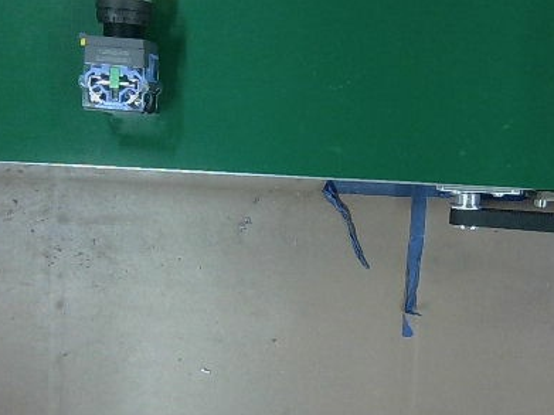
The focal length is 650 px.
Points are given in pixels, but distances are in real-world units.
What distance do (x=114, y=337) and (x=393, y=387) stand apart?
0.654 feet

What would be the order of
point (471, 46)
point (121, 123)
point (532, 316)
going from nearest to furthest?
point (471, 46) < point (121, 123) < point (532, 316)

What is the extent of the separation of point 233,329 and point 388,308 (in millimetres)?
110

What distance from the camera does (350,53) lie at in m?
0.37

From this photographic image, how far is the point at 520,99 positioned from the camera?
36.0 centimetres

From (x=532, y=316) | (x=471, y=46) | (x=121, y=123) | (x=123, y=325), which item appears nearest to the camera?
(x=471, y=46)

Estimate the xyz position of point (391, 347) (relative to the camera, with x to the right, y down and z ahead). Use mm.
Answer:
(80, 98, 453)

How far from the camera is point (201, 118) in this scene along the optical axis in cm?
37.9

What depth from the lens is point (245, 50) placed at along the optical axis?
0.37m

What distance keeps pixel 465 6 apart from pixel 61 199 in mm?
297

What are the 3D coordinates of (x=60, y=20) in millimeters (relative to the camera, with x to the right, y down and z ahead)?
(-124, -107, 384)

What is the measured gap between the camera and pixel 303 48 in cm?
37.1

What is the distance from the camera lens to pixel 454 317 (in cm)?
44.7

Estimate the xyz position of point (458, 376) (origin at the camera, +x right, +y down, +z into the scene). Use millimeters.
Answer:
(126, 118, 450)

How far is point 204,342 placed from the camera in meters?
0.47

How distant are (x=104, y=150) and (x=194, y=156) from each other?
0.05m

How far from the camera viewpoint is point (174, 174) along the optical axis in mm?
458

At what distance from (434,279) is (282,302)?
10.6 cm

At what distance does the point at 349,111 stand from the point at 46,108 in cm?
17.4

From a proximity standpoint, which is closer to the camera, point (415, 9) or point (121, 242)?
point (415, 9)

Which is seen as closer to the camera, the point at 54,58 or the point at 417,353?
the point at 54,58

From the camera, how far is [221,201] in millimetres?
456

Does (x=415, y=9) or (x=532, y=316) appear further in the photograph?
(x=532, y=316)
